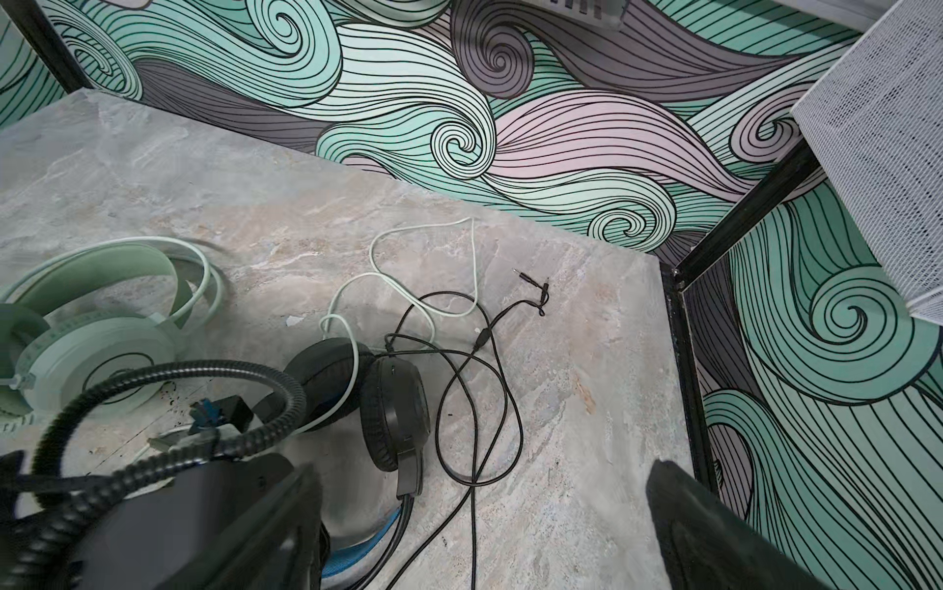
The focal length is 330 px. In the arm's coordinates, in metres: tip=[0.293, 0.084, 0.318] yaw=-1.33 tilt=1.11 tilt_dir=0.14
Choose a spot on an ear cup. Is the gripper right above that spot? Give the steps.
Ear cup: pixel (378, 439)
Where the gripper would land: (422, 531)
Error right in the image ≈ -0.051 m
Error up in the image ≈ 0.064 m
Image right, in the arm's axes = (cos(yaw), sin(yaw)) = (cos(-1.33), sin(-1.33)) = (0.238, -0.971)
Image up, in the arm's axes = (-sin(yaw), cos(yaw)) = (0.971, 0.238)
Move = error right · image right + error up · image up = -0.051 · (0.238, -0.971) + 0.064 · (0.971, 0.238) = (0.050, 0.065) m
Target = tip + move = (0.293, 0.084) + (0.050, 0.065) = (0.343, 0.149) m
Length of the move = √(0.050² + 0.065²) = 0.082 m
Lined up (within 0.02 m)? 0.082 ≥ 0.02, so no
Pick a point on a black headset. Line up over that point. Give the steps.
Black headset: pixel (388, 394)
Where the gripper would land: (422, 531)
Error right in the image ≈ -0.047 m
Error up in the image ≈ 0.098 m
Image right, in the arm's axes = (cos(yaw), sin(yaw)) = (cos(-1.33), sin(-1.33)) = (0.238, -0.971)
Image up, in the arm's axes = (-sin(yaw), cos(yaw)) = (0.971, 0.238)
Move = error right · image right + error up · image up = -0.047 · (0.238, -0.971) + 0.098 · (0.971, 0.238) = (0.084, 0.069) m
Target = tip + move = (0.293, 0.084) + (0.084, 0.069) = (0.377, 0.153) m
Length of the move = √(0.084² + 0.069²) = 0.109 m
Lined up already (within 0.02 m)? 0.109 ≥ 0.02, so no
